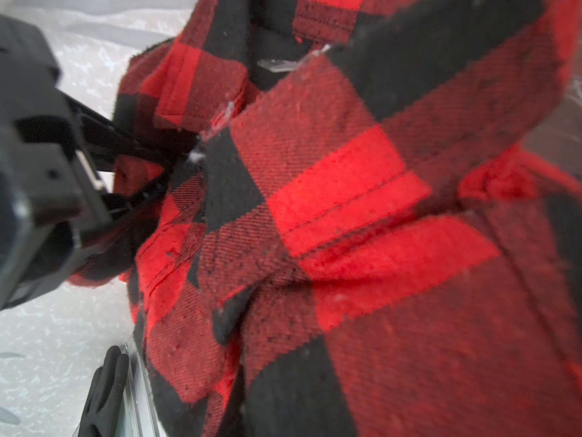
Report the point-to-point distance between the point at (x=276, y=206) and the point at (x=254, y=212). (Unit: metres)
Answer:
0.007 m
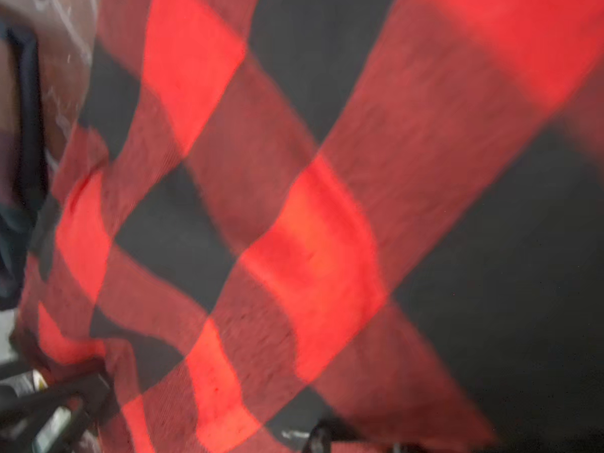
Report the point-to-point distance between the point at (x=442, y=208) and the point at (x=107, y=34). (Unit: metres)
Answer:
0.138 m
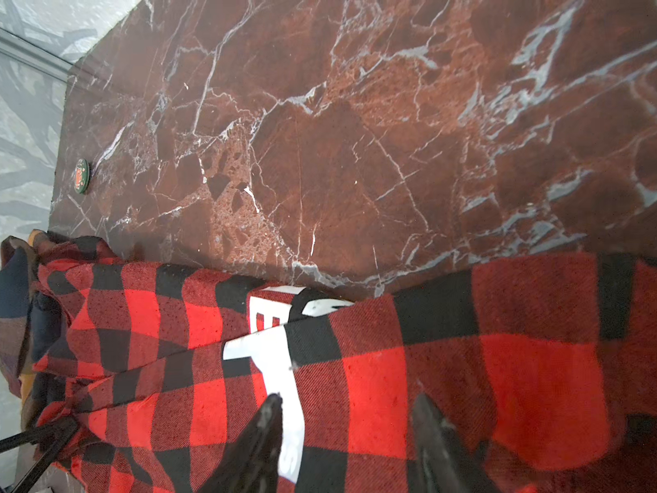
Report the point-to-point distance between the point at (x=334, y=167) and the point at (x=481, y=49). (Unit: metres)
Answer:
0.101 m
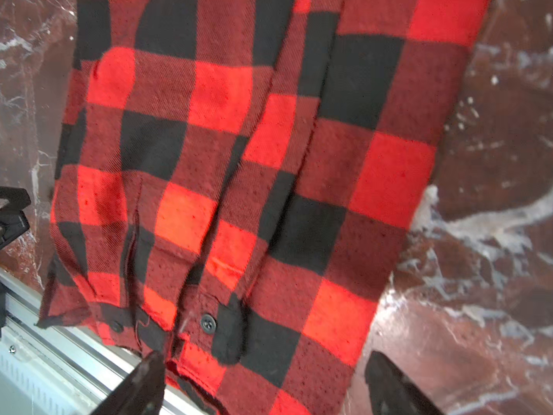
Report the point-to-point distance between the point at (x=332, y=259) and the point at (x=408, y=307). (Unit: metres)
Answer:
0.047 m
